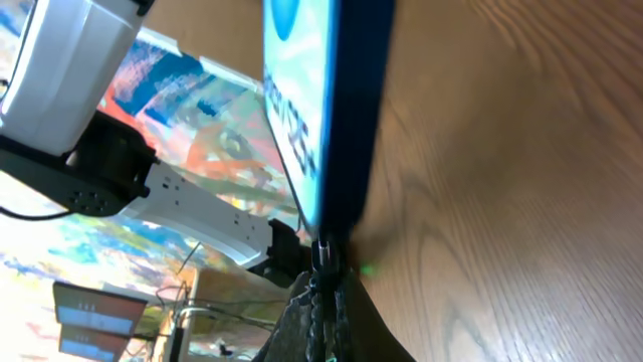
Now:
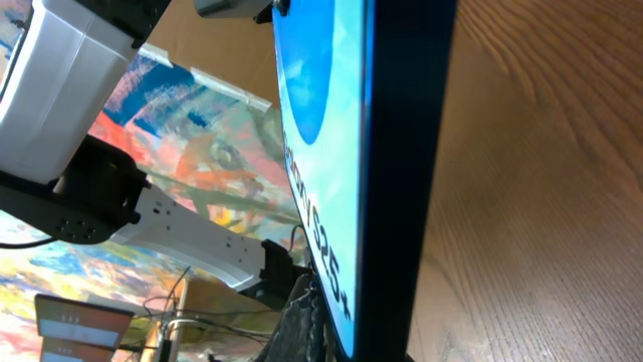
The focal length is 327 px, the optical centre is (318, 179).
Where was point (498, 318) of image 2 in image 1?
[503, 287]
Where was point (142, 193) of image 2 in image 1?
[151, 169]
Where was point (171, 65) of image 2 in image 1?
[180, 54]
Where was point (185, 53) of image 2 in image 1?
[193, 42]
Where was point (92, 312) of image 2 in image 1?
[107, 299]
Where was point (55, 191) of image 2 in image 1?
[68, 164]
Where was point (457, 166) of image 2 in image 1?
[463, 142]
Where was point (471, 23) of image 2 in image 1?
[477, 0]
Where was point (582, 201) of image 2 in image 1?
[587, 168]
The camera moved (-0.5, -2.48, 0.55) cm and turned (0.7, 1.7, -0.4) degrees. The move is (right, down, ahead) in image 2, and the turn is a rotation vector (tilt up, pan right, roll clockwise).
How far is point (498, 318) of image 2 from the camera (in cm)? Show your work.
Same point in image 1: (503, 287)
Lens distortion: small
Corrected for the turn = (503, 287) rotated by (-0.7, -1.7, 0.4) degrees = (490, 291)
Parallax in y = 291 − 318 = -27 px
Pixels from centre = 291 − 179 = 112 px
Depth = (focal length × move down − pixels from centre × move ahead) / parallax = (327 × (-2.48) − 112 × 0.55) / (-27) = (-810.96 − 61.6) / (-27) = -872.56 / (-27) = 32.3 cm
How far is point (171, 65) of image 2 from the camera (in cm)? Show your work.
Same point in image 1: (180, 54)
Lens distortion: small
Corrected for the turn = (180, 54) rotated by (-0.7, -1.7, 0.4) degrees = (170, 56)
Parallax in y = 56 − 65 = -9 px, too small to triangulate
Depth by eye ≈ 83.8 cm
